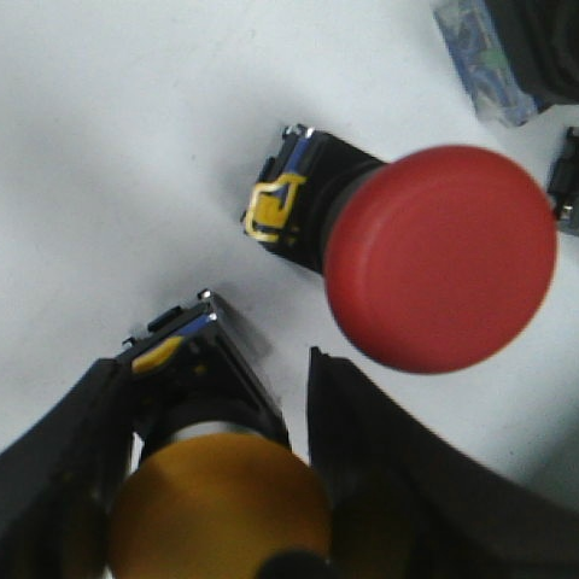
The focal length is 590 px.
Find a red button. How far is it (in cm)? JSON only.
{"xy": [443, 244], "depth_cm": 9.2}
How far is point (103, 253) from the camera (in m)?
0.162
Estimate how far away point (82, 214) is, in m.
0.159
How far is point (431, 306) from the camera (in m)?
0.095
